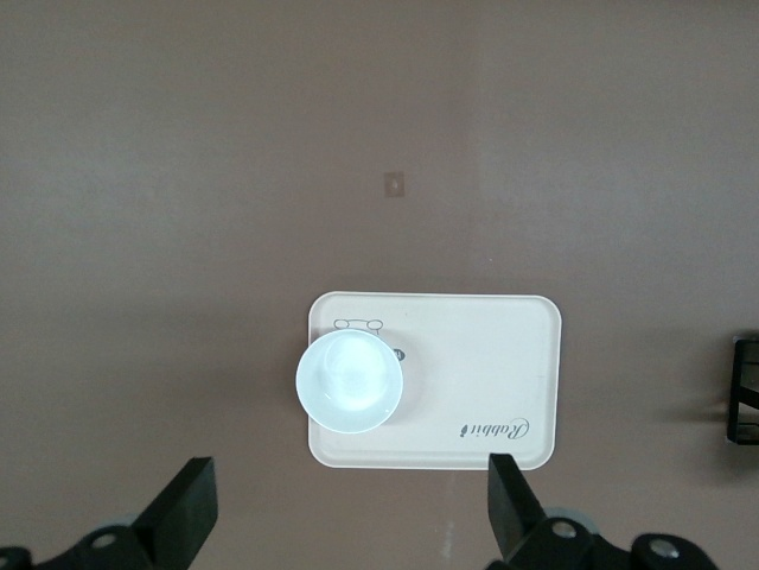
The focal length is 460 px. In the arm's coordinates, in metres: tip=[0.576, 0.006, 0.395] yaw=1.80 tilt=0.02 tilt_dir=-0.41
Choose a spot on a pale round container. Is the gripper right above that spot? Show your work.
Pale round container: pixel (349, 377)
Where the gripper would land: (379, 307)
Offset right in the picture: about -0.036 m
Offset up in the picture: about -0.081 m
Picture right, in the arm's axes = (cos(yaw), sin(yaw)) = (cos(1.80), sin(1.80)) = (-0.227, 0.974)
Picture up, in the arm's axes = (-sin(yaw), cos(yaw)) = (-0.974, -0.227)
Move = offset right * picture right + offset up * picture up = -0.036 * (-0.227, 0.974) + (-0.081) * (-0.974, -0.227) = (0.087, -0.017) m
New position = tip + move = (0.576, 0.006) + (0.087, -0.017) = (0.663, -0.011) m
Length of the move = sqrt(0.087^2 + (-0.017)^2) = 0.089 m
Lined up (within 0.02 m)? 0.089 >= 0.02, so no
